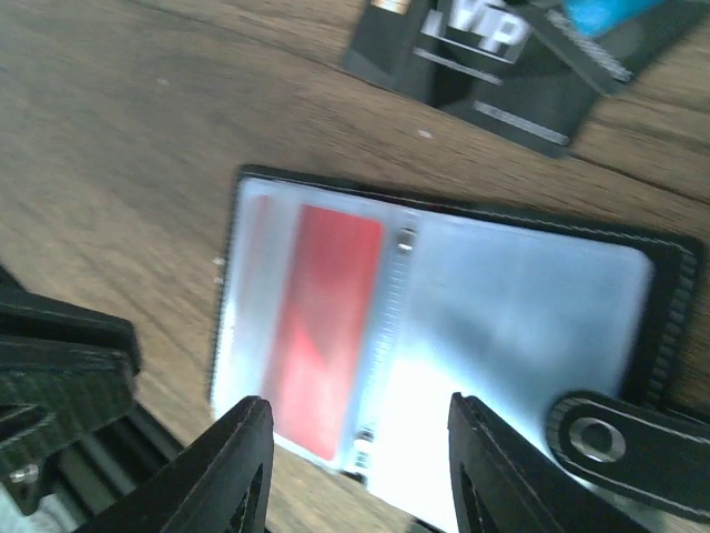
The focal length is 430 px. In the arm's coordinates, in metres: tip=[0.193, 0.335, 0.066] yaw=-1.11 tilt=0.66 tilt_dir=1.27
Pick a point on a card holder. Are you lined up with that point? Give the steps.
Card holder: at (373, 302)
Going straight down, the gripper lands at: (430, 377)
Offset right in the image: about -0.019 m
Offset up in the image: about 0.023 m
Image right, in the arm's axes = (cos(yaw), sin(yaw)) = (cos(-1.11), sin(-1.11)) = (0.445, -0.896)
Image up, in the arm's axes = (-sin(yaw), cos(yaw)) = (0.896, 0.445)
Move = offset right * image right + offset up * image up = -0.019 * (0.445, -0.896) + 0.023 * (0.896, 0.445) = (0.012, 0.027) m
New position = tip + move = (0.193, 0.335) + (0.012, 0.027) = (0.205, 0.362) m
Distance to move = sqrt(0.012^2 + 0.027^2) = 0.030 m
Lined up (within 0.02 m)? 0.030 >= 0.02, so no
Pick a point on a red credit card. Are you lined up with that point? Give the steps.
Red credit card: at (314, 358)
Going straight down, the gripper lands at: (430, 377)
Offset right in the image: about -0.042 m
Offset up in the image: about 0.002 m
Image right, in the arm's axes = (cos(yaw), sin(yaw)) = (cos(-1.11), sin(-1.11)) = (0.445, -0.896)
Image up, in the arm's axes = (-sin(yaw), cos(yaw)) = (0.896, 0.445)
Move = offset right * image right + offset up * image up = -0.042 * (0.445, -0.896) + 0.002 * (0.896, 0.445) = (-0.017, 0.039) m
New position = tip + move = (0.193, 0.335) + (-0.017, 0.039) = (0.176, 0.374) m
Distance to move = sqrt((-0.017)^2 + 0.039^2) = 0.043 m
Lined up (within 0.02 m)? 0.043 >= 0.02, so no
